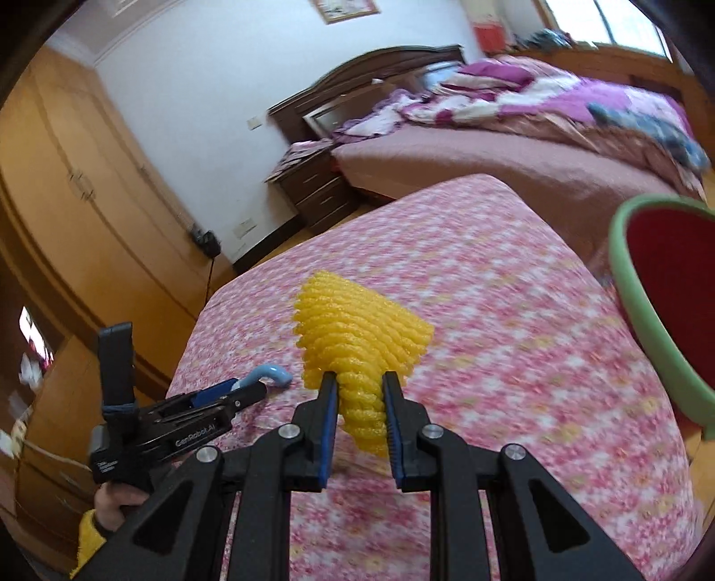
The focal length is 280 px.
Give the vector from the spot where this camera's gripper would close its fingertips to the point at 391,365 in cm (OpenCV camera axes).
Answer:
(1.5, -1.0, 0.3)

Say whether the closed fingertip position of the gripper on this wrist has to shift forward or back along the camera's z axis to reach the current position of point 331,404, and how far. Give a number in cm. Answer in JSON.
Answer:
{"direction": "back", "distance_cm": 3.2}

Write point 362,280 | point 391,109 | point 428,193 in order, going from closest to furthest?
1. point 362,280
2. point 428,193
3. point 391,109

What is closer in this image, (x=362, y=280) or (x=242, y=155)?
(x=362, y=280)

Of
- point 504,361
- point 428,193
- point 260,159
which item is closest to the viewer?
point 504,361

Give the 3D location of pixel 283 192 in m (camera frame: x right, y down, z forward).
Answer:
(-0.509, -0.802, 1.705)

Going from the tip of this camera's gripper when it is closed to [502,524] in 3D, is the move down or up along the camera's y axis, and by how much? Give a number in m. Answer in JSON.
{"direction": "down", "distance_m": 0.021}

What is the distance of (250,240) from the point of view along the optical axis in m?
2.018

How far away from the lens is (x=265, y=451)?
68 mm

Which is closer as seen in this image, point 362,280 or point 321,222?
point 362,280

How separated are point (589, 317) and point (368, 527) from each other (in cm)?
20.9

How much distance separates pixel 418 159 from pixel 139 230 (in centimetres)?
117.7

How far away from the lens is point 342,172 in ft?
5.592

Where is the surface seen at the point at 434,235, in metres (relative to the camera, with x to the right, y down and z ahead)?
(0.088, -0.087, 0.303)

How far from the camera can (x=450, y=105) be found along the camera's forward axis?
3.586 feet

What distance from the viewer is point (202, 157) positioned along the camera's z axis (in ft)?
5.084

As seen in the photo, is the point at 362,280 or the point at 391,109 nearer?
the point at 362,280

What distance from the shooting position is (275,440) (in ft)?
0.239

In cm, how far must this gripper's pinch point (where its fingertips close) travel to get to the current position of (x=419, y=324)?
4.8

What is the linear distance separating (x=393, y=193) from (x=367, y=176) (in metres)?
0.223

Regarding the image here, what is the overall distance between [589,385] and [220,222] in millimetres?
2225

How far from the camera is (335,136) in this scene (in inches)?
66.95

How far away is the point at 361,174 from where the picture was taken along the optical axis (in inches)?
58.26

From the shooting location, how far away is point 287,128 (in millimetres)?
1688

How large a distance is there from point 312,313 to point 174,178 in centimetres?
215.5

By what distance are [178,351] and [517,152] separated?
117.7cm

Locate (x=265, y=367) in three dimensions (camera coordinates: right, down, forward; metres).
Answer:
(-0.088, 0.054, 0.246)
